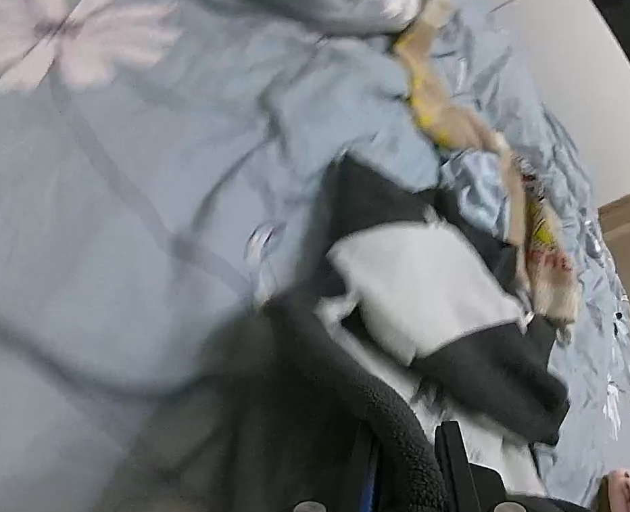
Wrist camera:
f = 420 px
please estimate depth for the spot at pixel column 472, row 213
approximately 56.0 centimetres
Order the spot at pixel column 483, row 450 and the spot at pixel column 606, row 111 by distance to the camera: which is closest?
the spot at pixel column 483, row 450
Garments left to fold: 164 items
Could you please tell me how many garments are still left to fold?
There are 164 items left to fold.
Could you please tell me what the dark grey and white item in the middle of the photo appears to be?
A piece of clothing
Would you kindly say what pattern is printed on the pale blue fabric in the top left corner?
A pale pink flower
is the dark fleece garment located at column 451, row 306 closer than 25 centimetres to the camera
no
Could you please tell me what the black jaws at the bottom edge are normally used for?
Gripping and picking up objects
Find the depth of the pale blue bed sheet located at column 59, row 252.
approximately 22.9 centimetres
